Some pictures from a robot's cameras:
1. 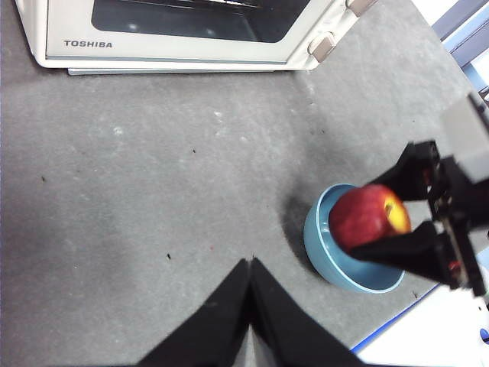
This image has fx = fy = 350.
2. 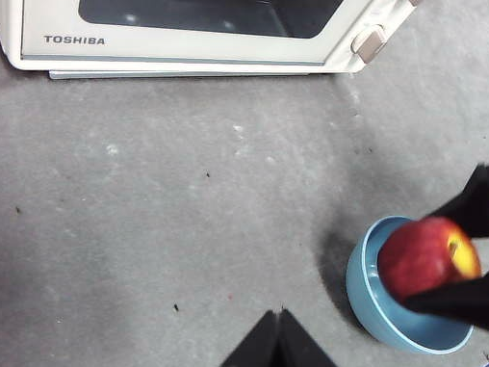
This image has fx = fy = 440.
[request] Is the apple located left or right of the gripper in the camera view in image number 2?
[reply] right
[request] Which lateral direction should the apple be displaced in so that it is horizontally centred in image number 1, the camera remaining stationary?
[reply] left
